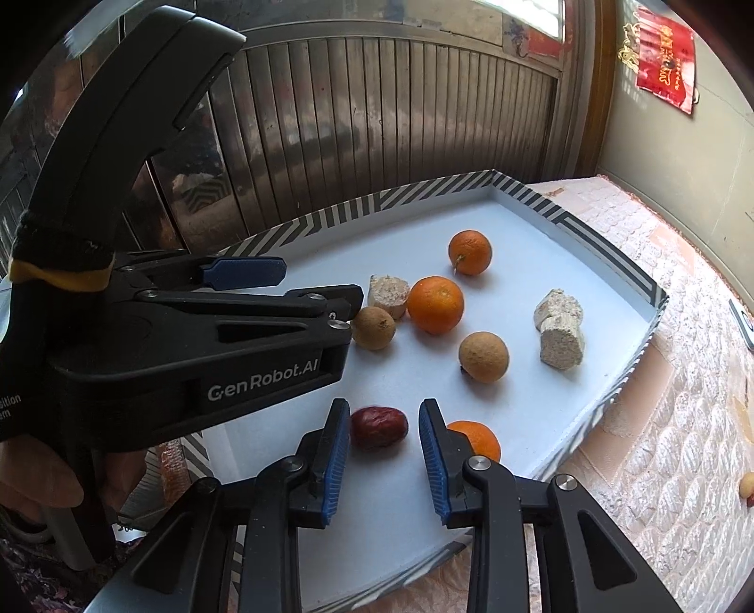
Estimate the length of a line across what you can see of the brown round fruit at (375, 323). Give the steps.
Real size ≈ 2.5 cm
Edge pixels: (363, 348), (383, 309)
Apparent size = √((383 − 363)² + (348 − 309)²) = 44 px
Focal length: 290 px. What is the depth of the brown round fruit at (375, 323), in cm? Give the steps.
Depth = focal length × real size ÷ apparent size = 290 × 2.5 ÷ 44 = 16.5 cm
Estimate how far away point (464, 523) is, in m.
0.064
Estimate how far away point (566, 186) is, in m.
0.344
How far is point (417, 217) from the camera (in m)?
0.256
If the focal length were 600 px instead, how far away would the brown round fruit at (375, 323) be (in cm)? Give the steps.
Depth = focal length × real size ÷ apparent size = 600 × 2.5 ÷ 44 = 34.1 cm
